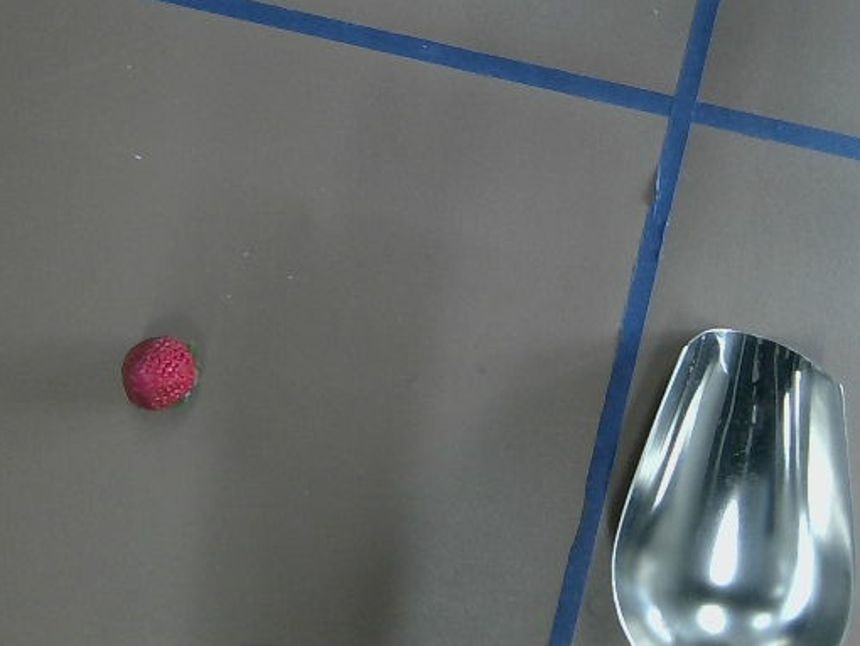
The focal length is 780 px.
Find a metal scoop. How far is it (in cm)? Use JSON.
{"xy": [736, 532], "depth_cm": 33.2}
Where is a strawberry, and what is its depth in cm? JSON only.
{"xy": [157, 366], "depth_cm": 33.5}
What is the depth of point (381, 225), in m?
0.36
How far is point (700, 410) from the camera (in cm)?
34.1
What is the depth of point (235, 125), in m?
0.36
